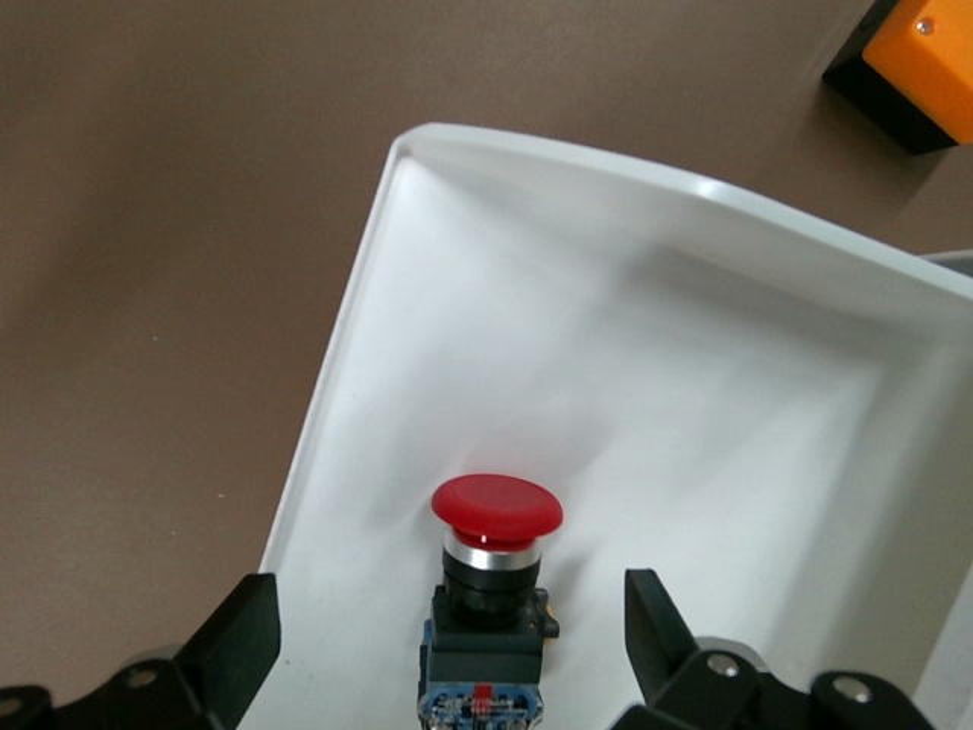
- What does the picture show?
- A red mushroom-head push button lies in a white tray between two black gripper fingers, with part of an orange and black object on the brown surface nearby.
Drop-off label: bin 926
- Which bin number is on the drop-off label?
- Bin 926
- Left or right of the gripper: the point at x=490, y=587? Use a full sentence.
- To bring the tool in line with the point at x=490, y=587, nudge it right.
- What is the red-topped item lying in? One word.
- Tray
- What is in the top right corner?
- It is part of an orange and black box-like object.
